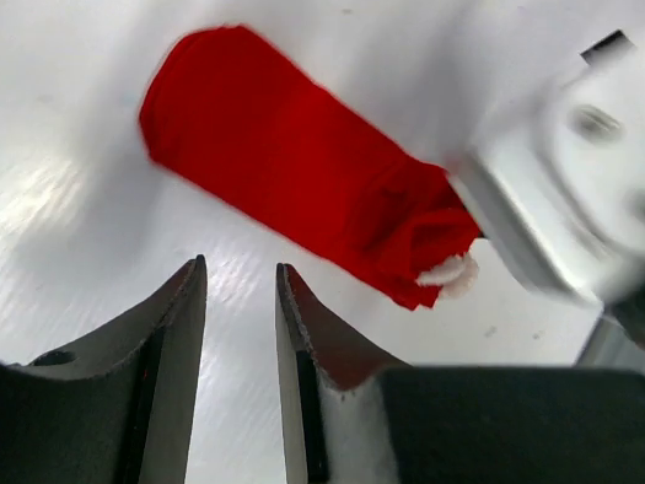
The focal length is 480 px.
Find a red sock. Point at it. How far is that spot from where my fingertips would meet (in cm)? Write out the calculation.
Where the fingertips would meet: pixel (240, 272), depth: about 14.9 cm
Red sock: pixel (232, 117), depth: about 25.0 cm
Forward = object depth - fingertip depth = 25.0 - 14.9 = 10.1 cm
Right of the fingertips: about -0.8 cm
Down from the fingertips: about -6.9 cm
Straight-line distance = sqrt(forward^2 + right^2 + down^2) = sqrt(10.1^2 + (-0.8)^2 + (-6.9)^2) = 12.3 cm
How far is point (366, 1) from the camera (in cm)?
26.9
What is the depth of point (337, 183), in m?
0.271
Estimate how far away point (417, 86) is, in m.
0.284
